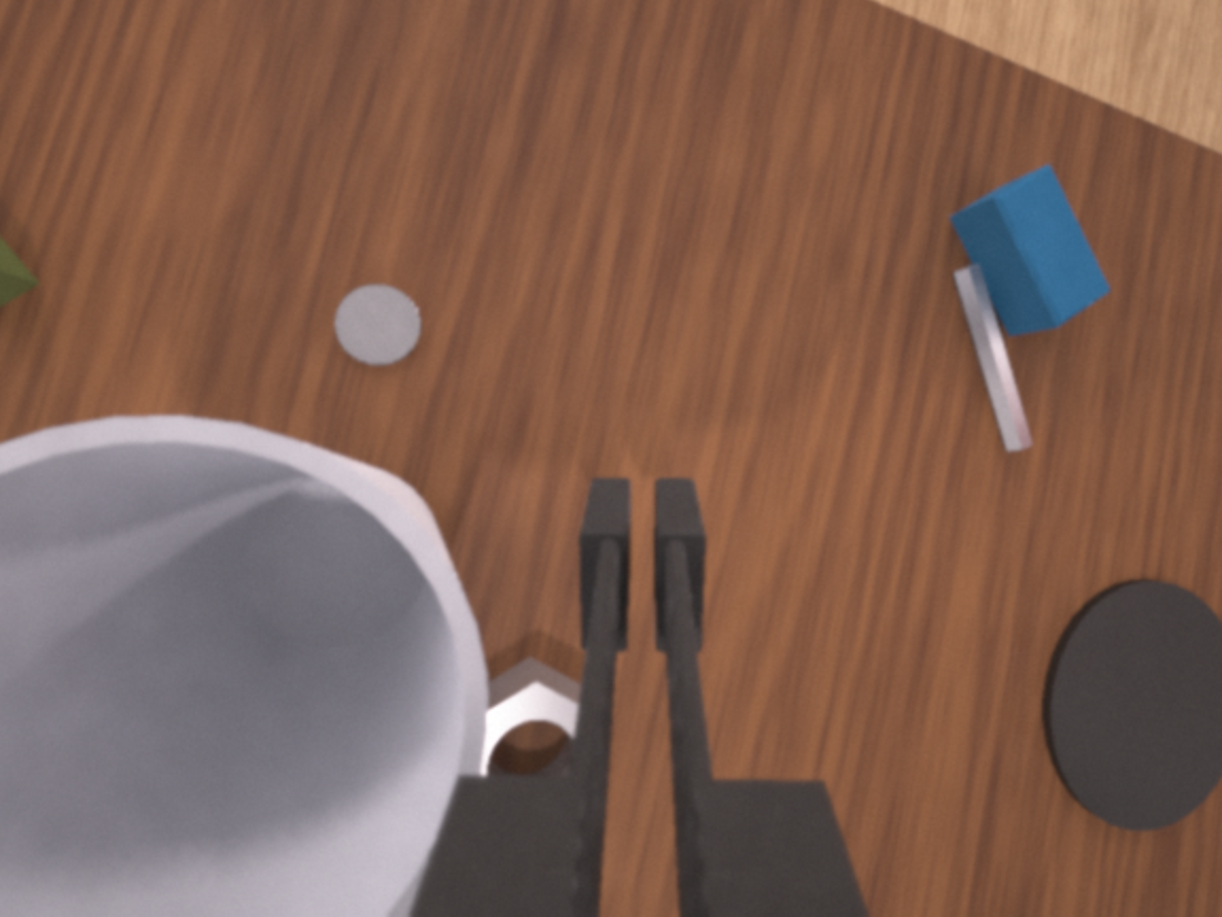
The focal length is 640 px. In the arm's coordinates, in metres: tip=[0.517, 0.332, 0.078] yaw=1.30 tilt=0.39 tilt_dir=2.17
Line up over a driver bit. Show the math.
Driver bit: pixel (991, 359)
Where the gripper would land: (604, 506)
Offset right in the image ≈ 0.137 m
Offset up in the image ≈ 0.051 m
Image right, in the arm's axes = (cos(yaw), sin(yaw)) = (cos(1.30), sin(1.30)) = (0.267, 0.964)
Image up, in the arm's axes = (-sin(yaw), cos(yaw)) = (-0.964, 0.267)
Move = offset right * image right + offset up * image up = 0.137 * (0.267, 0.964) + 0.051 * (-0.964, 0.267) = (-0.013, 0.146) m
Goal = tip + move = (0.517, 0.332) + (-0.013, 0.146) = (0.504, 0.478) m
Length of the move = sqrt((-0.013)^2 + 0.146^2) = 0.147 m
Lined up to begin with (within 0.02 m)? 0.147 >= 0.02, so no
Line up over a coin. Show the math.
Coin: pixel (378, 325)
Where the gripper would land: (604, 506)
Offset right in the image ≈ -0.068 m
Offset up in the image ≈ 0.053 m
Image right, in the arm's axes = (cos(yaw), sin(yaw)) = (cos(1.30), sin(1.30)) = (0.267, 0.964)
Image up, in the arm's axes = (-sin(yaw), cos(yaw)) = (-0.964, 0.267)
Move = offset right * image right + offset up * image up = -0.068 * (0.267, 0.964) + 0.053 * (-0.964, 0.267) = (-0.069, -0.051) m
Goal = tip + move = (0.517, 0.332) + (-0.069, -0.051) = (0.448, 0.281) m
Length of the move = sqrt((-0.069)^2 + (-0.051)^2) = 0.086 m
Lined up to begin with (within 0.02 m)? 0.086 >= 0.02, so no
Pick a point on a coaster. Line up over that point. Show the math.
Coaster: pixel (1142, 703)
Where the gripper would land: (604, 506)
Offset right in the image ≈ 0.207 m
Offset up in the image ≈ -0.077 m
Image right, in the arm's axes = (cos(yaw), sin(yaw)) = (cos(1.30), sin(1.30)) = (0.267, 0.964)
Image up, in the arm's axes = (-sin(yaw), cos(yaw)) = (-0.964, 0.267)
Move = offset right * image right + offset up * image up = 0.207 * (0.267, 0.964) + (-0.077) * (-0.964, 0.267) = (0.129, 0.179) m
Goal = tip + move = (0.517, 0.332) + (0.129, 0.179) = (0.646, 0.511) m
Length of the move = sqrt(0.129^2 + 0.179^2) = 0.221 m
Lined up to begin with (within 0.02 m)? 0.221 >= 0.02, so no
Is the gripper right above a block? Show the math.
Block: pixel (1032, 253)
Where the gripper would land: (604, 506)
Offset right in the image ≈ 0.140 m
Offset up in the image ≈ 0.084 m
Image right, in the arm's axes = (cos(yaw), sin(yaw)) = (cos(1.30), sin(1.30)) = (0.267, 0.964)
Image up, in the arm's axes = (-sin(yaw), cos(yaw)) = (-0.964, 0.267)
Move = offset right * image right + offset up * image up = 0.140 * (0.267, 0.964) + 0.084 * (-0.964, 0.267) = (-0.044, 0.157) m
Goal = tip + move = (0.517, 0.332) + (-0.044, 0.157) = (0.473, 0.489) m
Length of the move = sqrt((-0.044)^2 + 0.157^2) = 0.163 m
Lined up (within 0.02 m)? 0.163 >= 0.02, so no
